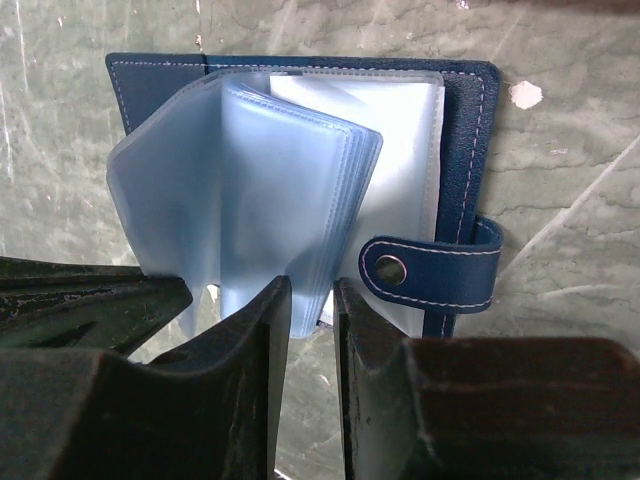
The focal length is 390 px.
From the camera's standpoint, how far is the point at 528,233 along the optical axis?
0.371 ft

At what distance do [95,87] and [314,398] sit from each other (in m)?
0.19

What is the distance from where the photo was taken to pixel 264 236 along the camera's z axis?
0.14m

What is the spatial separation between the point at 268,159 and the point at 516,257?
0.08 m

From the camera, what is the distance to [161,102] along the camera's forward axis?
16.1cm

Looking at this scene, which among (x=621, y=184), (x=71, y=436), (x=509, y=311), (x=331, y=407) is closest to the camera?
(x=71, y=436)

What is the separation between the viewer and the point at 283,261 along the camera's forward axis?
14.2 cm

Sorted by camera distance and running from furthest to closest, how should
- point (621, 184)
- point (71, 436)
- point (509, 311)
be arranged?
point (509, 311) > point (621, 184) > point (71, 436)

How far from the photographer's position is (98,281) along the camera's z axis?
12.3cm

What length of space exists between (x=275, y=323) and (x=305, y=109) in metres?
0.06

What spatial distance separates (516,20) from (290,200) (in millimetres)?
79

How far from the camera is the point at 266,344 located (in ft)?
0.30

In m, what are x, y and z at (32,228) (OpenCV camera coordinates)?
(-0.222, -0.007, 0.293)

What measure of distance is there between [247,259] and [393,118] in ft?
0.24

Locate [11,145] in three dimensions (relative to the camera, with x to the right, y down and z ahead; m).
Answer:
(-0.212, -0.061, 0.260)

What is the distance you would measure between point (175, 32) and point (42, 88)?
0.12 meters

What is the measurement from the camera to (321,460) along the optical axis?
8.23 inches

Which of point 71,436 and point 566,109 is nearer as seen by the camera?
point 71,436

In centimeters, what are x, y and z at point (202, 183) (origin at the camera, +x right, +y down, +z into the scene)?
(-4.3, -1.8, 13.4)

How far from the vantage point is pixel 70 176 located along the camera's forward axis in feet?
0.77

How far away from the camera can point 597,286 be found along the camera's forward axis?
0.357 feet

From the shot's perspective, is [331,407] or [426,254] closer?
[426,254]

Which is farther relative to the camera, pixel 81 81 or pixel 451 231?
pixel 81 81
